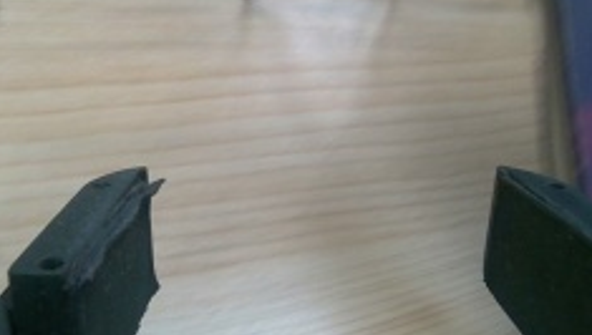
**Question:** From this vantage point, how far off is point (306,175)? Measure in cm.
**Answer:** 18.1

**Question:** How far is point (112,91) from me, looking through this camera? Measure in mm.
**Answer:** 179

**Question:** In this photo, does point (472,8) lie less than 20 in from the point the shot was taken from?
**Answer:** yes

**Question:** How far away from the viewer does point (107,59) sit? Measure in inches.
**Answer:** 7.4

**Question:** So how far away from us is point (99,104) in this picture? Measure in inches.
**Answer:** 6.9

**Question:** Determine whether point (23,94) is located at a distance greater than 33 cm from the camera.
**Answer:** no

